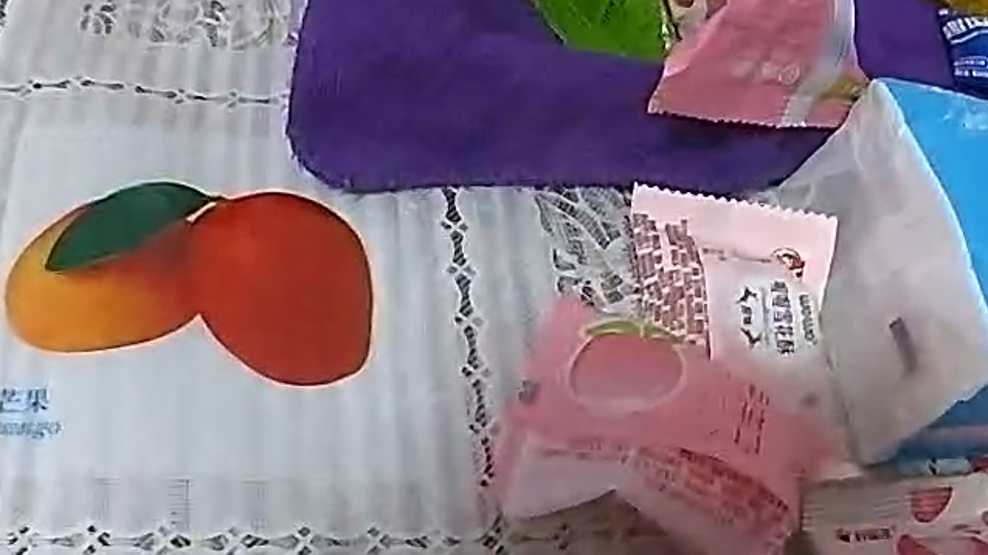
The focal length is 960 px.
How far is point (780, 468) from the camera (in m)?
0.18
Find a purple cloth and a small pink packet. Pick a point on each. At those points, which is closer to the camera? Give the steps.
Purple cloth: pixel (428, 73), depth ~ 21.5 cm
Small pink packet: pixel (625, 410), depth ~ 18.6 cm
Comparison: 18.6 < 21.5
Answer: small pink packet
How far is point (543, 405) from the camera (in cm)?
18.9
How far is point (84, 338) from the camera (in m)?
0.19
